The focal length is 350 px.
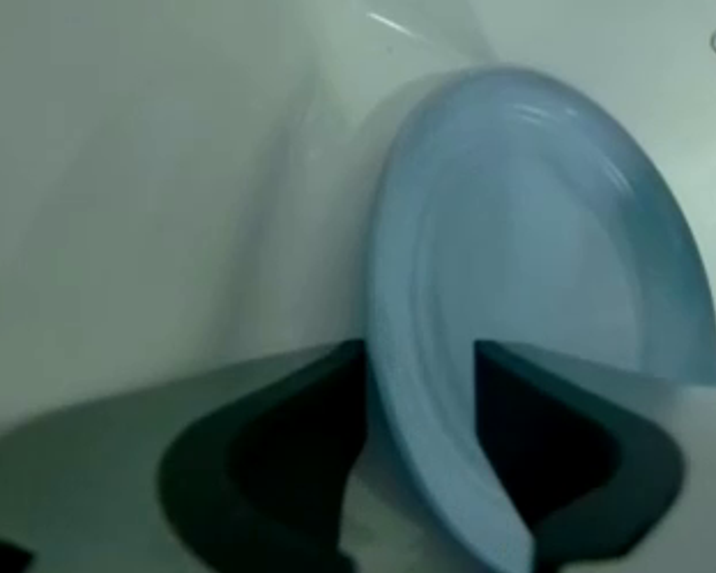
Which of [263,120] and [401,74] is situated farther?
[401,74]

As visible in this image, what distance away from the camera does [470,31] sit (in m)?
0.146

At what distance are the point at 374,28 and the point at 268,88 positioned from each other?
2.76 inches

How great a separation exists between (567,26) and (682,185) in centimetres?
22.7

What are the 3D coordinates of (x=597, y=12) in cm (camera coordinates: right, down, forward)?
(13.0, -14.5, 12.1)

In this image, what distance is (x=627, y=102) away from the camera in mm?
173

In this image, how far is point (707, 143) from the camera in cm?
19.3

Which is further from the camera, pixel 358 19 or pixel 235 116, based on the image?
pixel 358 19

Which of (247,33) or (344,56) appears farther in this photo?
(344,56)

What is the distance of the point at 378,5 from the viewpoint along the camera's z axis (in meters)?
0.139

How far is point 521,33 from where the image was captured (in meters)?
0.143

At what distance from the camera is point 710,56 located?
0.123 meters

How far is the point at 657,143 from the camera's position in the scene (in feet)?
0.665

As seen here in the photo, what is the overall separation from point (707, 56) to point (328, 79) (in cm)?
25.6

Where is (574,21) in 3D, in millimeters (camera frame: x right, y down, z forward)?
(118, -142, 129)

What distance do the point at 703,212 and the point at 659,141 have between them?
117mm

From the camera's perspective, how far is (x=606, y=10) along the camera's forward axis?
118 millimetres

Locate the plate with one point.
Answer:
[537, 251]
